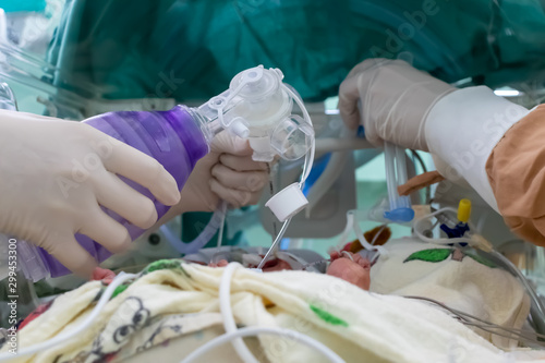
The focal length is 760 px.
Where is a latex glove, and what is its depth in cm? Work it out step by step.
Position in the image: (390, 101)
Edges: (339, 91), (430, 109)
Span in the image = √((430 - 339)² + (109 - 91)²) = 93 px
True span ≈ 10.0 cm
Depth = focal length · true span / span in the image = 760 · 10.0 / 93 = 81.7 cm
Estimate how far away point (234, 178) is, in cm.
82.4
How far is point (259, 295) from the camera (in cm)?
53.2
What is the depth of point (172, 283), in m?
0.55
